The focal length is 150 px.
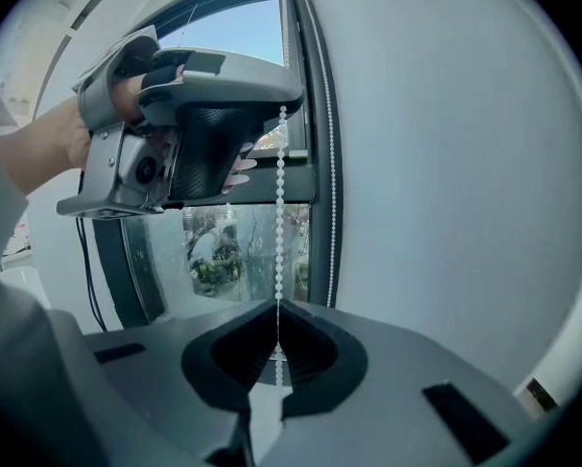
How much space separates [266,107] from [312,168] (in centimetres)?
18.9

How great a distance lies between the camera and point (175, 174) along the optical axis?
88 mm

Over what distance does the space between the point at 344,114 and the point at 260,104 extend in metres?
0.157

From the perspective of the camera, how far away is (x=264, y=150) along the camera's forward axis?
0.245m

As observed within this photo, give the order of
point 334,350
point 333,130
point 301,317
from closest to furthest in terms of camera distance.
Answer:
1. point 334,350
2. point 301,317
3. point 333,130

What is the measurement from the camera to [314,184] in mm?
265

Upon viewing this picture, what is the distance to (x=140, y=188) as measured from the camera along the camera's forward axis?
6.5 cm

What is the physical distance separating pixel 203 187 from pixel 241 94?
2.70 inches

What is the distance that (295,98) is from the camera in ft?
0.260

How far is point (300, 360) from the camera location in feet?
0.259

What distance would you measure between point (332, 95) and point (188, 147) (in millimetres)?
231

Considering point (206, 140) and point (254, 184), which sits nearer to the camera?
point (206, 140)

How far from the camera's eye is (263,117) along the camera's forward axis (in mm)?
90

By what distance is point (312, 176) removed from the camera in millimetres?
262

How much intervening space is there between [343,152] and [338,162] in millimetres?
16

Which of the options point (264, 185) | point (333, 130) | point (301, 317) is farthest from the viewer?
point (264, 185)

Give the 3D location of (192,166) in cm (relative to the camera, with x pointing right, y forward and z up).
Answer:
(-7.0, 9.1, 4.8)

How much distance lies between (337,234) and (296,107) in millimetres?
179

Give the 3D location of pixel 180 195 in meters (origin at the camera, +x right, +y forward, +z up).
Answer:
(-0.081, 0.094, 0.028)

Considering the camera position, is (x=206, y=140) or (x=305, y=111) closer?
(x=206, y=140)

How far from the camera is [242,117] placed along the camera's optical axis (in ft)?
0.283

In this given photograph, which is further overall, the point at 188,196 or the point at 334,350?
the point at 188,196

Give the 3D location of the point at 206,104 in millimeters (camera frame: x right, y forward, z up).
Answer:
(-52, 69, 81)
